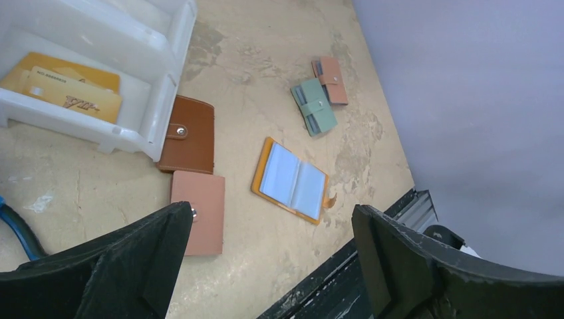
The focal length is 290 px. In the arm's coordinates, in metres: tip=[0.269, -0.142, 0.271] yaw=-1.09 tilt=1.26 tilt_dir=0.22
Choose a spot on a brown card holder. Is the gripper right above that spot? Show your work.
Brown card holder: at (187, 155)
Where the gripper would land: (140, 235)
Offset right in the image ≈ 0.037 m
Offset up in the image ≈ 0.104 m
Image right, in the arm's axes = (cos(yaw), sin(yaw)) = (cos(-1.09), sin(-1.09)) = (0.462, -0.887)
Image up, in the arm's axes = (-sin(yaw), cos(yaw)) = (0.887, 0.462)
Move = offset right · image right + offset up · image up = 0.037 · (0.462, -0.887) + 0.104 · (0.887, 0.462) = (0.109, 0.015) m
Target = tip + move = (0.269, -0.142) + (0.109, 0.015) = (0.378, -0.127) m
Length of the move = √(0.109² + 0.015²) = 0.110 m
Lined up (within 0.02 m)? 0.110 ≥ 0.02, so no
